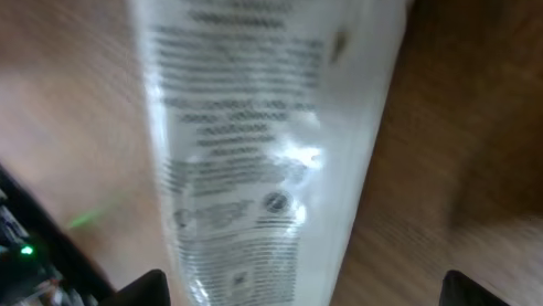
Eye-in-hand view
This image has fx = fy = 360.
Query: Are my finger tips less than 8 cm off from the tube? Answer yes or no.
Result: Yes.
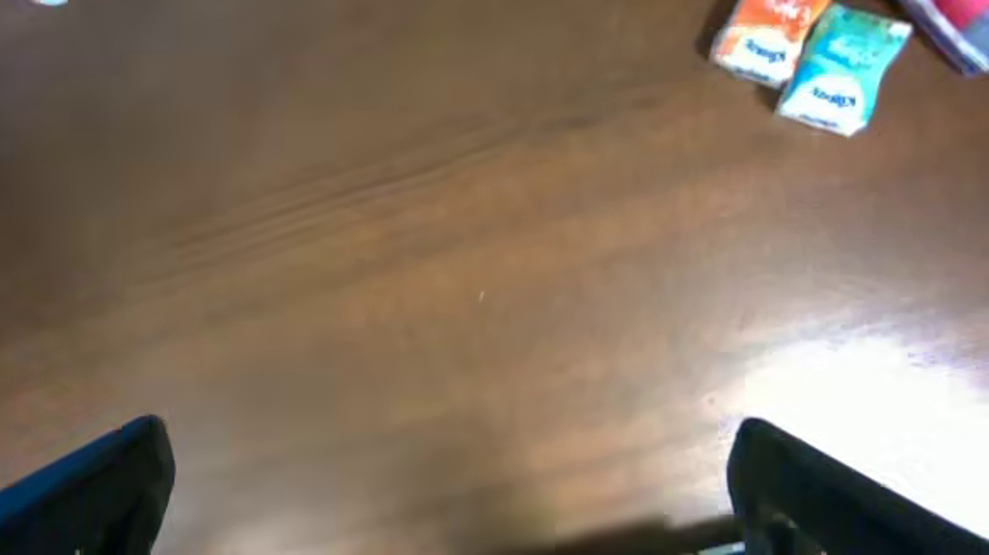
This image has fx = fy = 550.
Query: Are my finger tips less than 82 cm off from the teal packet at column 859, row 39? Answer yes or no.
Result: Yes.
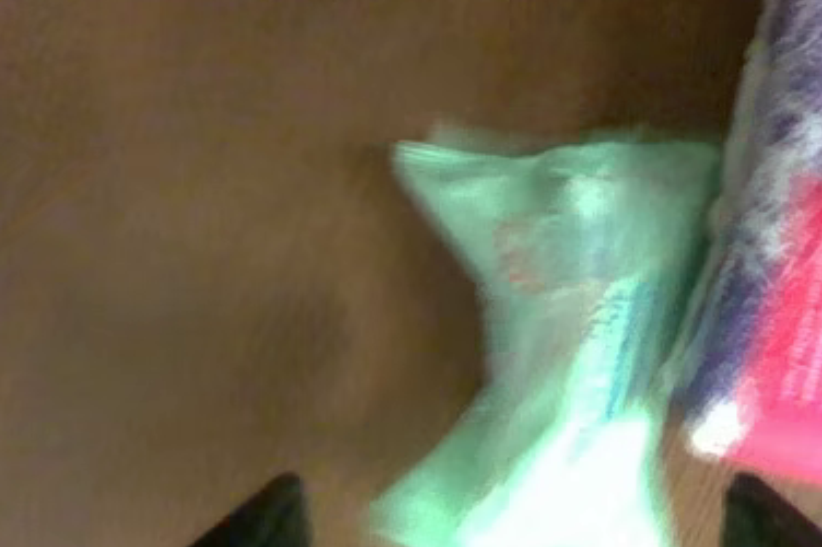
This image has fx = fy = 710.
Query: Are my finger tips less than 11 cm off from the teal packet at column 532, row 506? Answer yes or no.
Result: Yes.
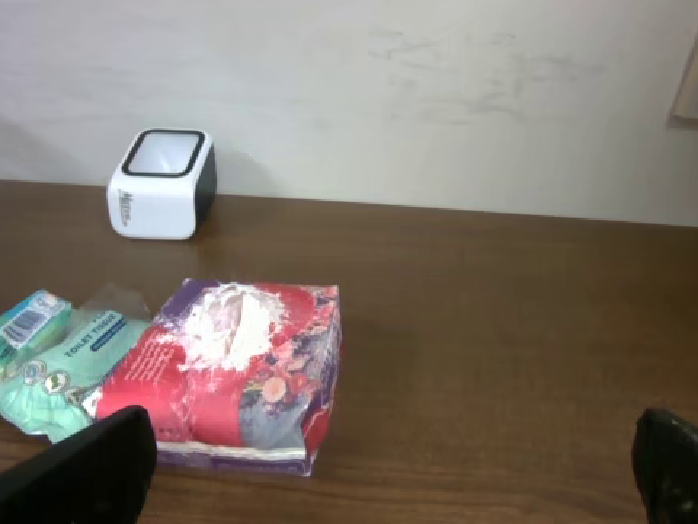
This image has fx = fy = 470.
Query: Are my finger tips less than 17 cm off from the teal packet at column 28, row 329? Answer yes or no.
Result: No.
